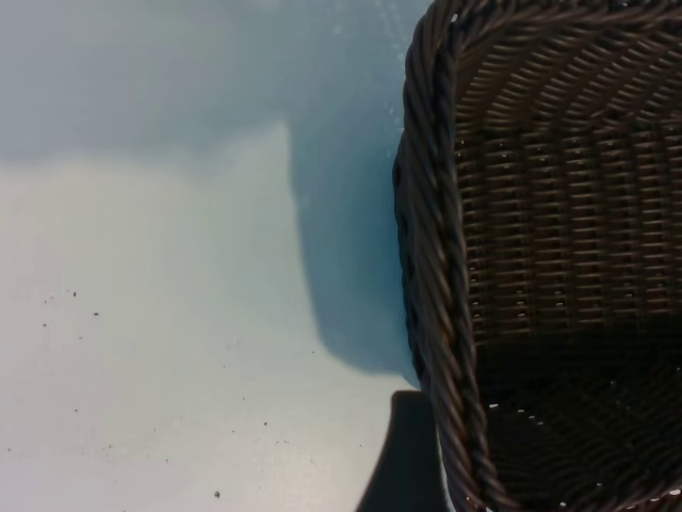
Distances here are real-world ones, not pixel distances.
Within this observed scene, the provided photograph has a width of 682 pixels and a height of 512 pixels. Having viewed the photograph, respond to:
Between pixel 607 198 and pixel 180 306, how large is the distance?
0.216m

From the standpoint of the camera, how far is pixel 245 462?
0.823 ft

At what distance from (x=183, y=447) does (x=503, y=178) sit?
0.194 m

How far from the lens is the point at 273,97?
0.256 m

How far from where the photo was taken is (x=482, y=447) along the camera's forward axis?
7.37 inches

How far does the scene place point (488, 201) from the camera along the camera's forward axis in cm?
27.1

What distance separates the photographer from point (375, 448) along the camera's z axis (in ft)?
0.885

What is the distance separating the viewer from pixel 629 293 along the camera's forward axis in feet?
0.946

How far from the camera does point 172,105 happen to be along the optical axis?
0.795 ft

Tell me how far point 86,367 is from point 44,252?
2.00 inches

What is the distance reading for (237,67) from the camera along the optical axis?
0.823 ft

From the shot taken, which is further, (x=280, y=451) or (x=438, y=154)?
(x=280, y=451)

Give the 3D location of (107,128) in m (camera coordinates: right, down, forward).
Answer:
(-0.102, -0.048, 0.234)

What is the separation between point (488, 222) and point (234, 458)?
0.532 feet

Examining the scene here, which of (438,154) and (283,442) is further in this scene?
(283,442)

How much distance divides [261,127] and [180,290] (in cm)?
8.2

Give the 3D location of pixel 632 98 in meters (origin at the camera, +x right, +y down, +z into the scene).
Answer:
(0.135, -0.068, 0.263)

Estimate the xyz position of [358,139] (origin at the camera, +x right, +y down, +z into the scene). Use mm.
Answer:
(5, -50, 268)

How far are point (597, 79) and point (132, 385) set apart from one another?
24.2cm

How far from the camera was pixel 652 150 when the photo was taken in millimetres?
287
